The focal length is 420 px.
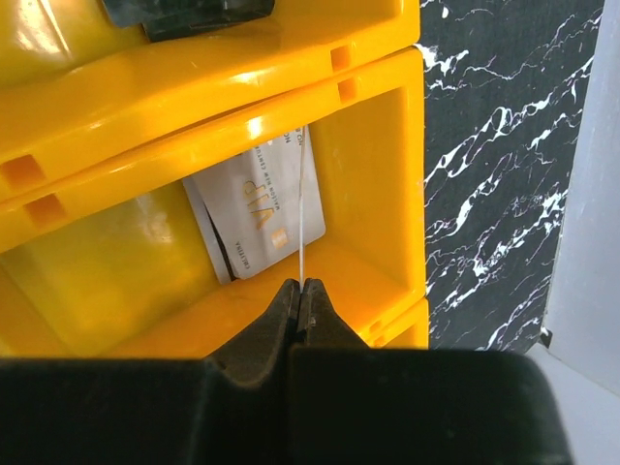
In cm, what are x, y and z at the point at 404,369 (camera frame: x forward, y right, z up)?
(3.2, 0.7, -1.1)

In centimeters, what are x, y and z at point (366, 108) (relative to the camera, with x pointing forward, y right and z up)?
(16.3, 2.2, 4.8)

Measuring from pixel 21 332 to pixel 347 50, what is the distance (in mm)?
148

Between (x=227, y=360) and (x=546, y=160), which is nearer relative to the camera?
(x=227, y=360)

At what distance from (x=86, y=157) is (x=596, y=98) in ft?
1.50

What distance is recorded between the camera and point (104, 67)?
14.1 cm

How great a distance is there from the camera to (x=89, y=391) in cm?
3.2

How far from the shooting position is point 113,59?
149 mm

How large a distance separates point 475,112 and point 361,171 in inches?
6.22

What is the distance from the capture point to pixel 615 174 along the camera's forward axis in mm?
422

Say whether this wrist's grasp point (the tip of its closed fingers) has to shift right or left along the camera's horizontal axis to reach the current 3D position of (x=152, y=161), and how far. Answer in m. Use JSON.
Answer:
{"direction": "left", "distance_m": 0.036}

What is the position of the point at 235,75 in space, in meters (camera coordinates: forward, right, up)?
(0.111, -0.019, 0.041)

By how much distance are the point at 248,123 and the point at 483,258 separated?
338mm

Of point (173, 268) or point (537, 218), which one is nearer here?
point (173, 268)

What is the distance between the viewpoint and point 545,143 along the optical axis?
1.228ft

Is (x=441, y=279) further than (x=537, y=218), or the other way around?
(x=537, y=218)

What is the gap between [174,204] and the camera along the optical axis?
195mm

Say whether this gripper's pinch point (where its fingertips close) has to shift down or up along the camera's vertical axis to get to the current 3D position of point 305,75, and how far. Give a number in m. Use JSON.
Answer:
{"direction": "up", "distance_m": 0.065}

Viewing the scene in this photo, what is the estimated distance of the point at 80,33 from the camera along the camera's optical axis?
149 mm

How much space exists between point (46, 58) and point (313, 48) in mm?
96

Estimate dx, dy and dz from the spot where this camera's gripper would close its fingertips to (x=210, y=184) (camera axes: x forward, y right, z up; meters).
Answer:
(0.038, -0.041, 0.040)

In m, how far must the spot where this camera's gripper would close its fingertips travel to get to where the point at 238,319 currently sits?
0.07

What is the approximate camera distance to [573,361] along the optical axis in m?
0.59

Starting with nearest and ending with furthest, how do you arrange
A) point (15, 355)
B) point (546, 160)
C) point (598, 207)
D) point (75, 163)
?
1. point (75, 163)
2. point (15, 355)
3. point (546, 160)
4. point (598, 207)

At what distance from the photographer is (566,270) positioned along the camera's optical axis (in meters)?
0.53

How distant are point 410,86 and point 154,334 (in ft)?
0.54

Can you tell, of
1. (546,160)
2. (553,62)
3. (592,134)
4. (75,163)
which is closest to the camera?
(75,163)
